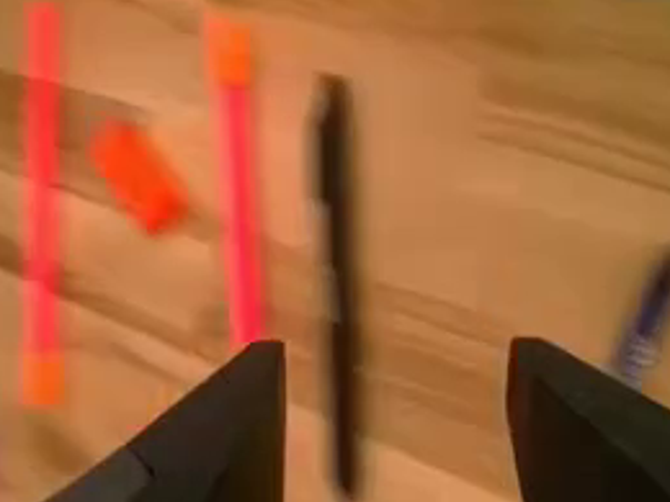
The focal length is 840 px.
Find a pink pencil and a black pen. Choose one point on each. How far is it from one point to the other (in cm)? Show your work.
Pink pencil: at (39, 379), depth ≈ 36.0 cm
Black pen: at (338, 194), depth ≈ 28.8 cm
Offset in the image plane ≈ 15.0 cm
Depth offset = 36.0 - 28.8 = 7.2 cm
Total distance = √(offset in the image plane² + depth offset²) = √(15.0² + 7.2²) = 16.6 cm
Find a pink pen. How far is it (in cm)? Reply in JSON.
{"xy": [222, 32], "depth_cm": 31.2}
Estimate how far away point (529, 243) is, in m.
0.255
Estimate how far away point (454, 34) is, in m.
0.267
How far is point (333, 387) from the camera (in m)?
0.288
